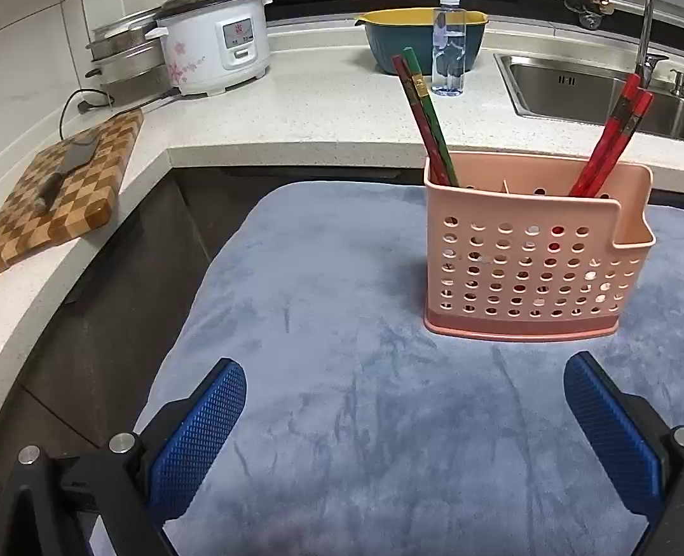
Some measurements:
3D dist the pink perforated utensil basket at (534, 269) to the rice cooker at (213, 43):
0.713 m
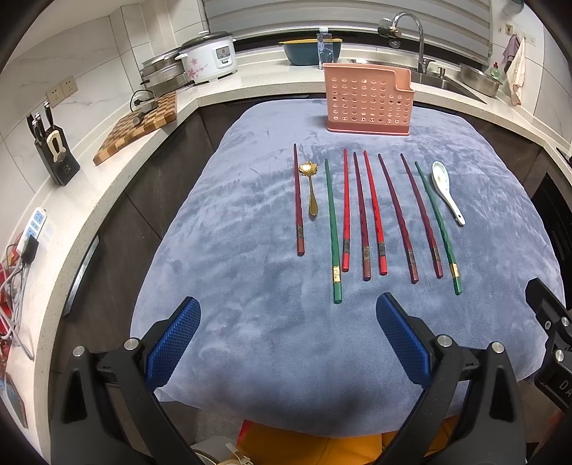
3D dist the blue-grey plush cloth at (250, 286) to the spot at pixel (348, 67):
0.395 m
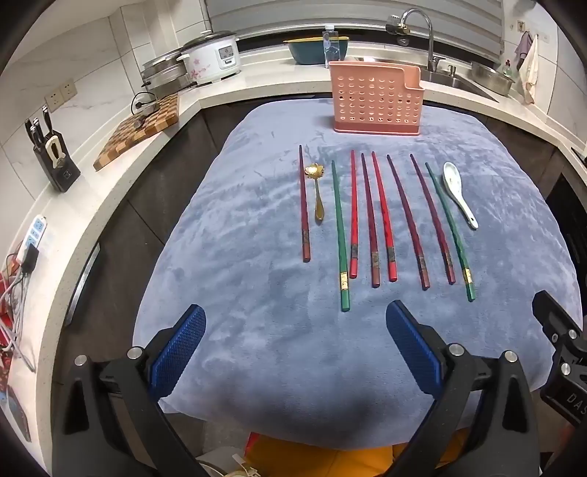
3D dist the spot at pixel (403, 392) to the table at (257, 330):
0.152 m
